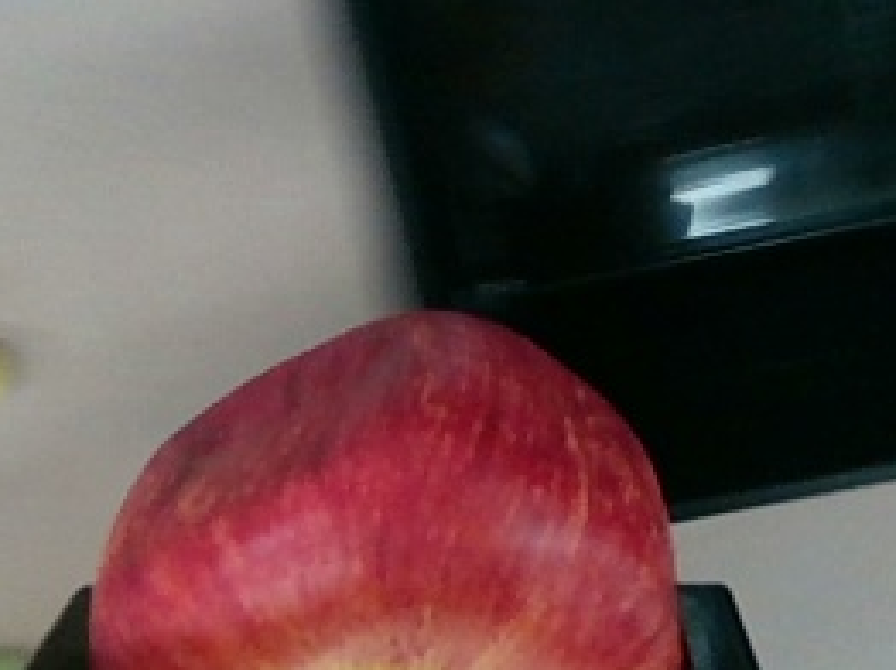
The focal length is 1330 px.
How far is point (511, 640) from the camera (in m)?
0.130
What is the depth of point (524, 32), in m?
0.329
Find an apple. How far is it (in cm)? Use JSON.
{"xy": [391, 640], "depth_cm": 12.9}
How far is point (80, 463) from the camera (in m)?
0.364
